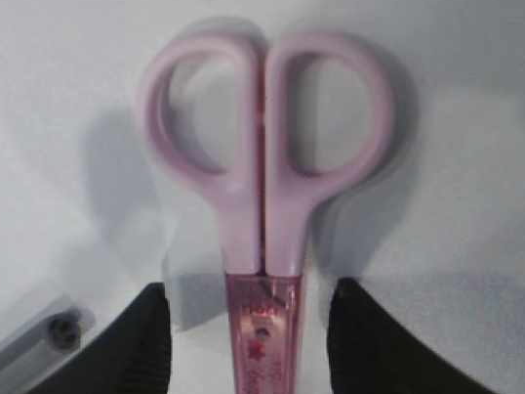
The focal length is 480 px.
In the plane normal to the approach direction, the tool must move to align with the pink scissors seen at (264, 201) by 0.2 inches right and 1.0 inches up.
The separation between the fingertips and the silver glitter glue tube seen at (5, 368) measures 2.7 inches.
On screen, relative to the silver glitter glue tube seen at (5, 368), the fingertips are higher.
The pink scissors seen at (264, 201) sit 4.4 inches from the camera.
